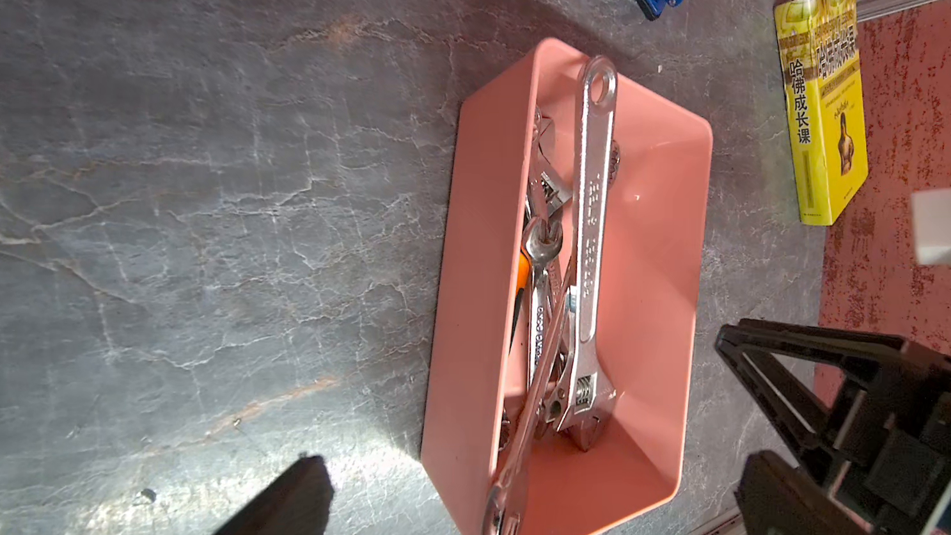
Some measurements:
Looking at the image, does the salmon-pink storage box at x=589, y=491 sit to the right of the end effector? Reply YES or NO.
YES

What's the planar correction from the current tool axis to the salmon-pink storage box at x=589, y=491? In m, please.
It's 0.033 metres right and 0.167 metres down.

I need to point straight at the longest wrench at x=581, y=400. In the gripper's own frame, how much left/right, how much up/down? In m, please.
Go 0.030 metres right and 0.140 metres down.

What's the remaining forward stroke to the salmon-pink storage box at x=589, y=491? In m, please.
0.107 metres more.

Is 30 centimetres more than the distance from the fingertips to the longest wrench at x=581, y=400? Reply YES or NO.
YES

